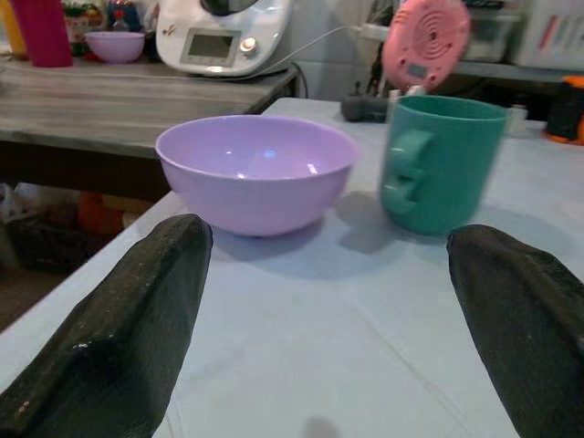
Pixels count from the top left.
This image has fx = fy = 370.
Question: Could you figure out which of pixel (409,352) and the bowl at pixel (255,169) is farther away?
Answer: the bowl at pixel (255,169)

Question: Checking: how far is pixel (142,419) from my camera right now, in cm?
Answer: 6.4cm

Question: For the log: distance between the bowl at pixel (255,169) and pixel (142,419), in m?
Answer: 0.265m

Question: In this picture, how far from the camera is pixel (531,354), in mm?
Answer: 67mm

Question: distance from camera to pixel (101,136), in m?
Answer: 0.449m

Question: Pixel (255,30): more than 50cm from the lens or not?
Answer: yes

